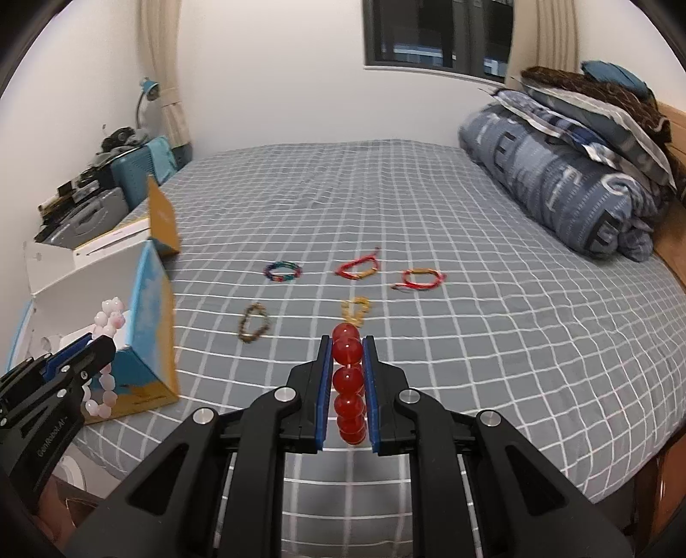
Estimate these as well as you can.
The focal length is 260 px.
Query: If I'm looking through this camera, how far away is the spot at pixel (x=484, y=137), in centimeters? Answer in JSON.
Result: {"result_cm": 83.1}
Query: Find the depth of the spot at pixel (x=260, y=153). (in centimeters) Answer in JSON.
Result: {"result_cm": 107.7}
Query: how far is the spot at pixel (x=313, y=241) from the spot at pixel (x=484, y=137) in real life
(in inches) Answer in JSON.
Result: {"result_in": 32.1}
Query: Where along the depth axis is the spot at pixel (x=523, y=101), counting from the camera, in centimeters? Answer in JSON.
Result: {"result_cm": 60.3}
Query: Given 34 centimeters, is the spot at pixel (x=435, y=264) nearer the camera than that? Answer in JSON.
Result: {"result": false}
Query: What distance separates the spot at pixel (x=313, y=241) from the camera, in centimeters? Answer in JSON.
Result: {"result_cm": 54.9}
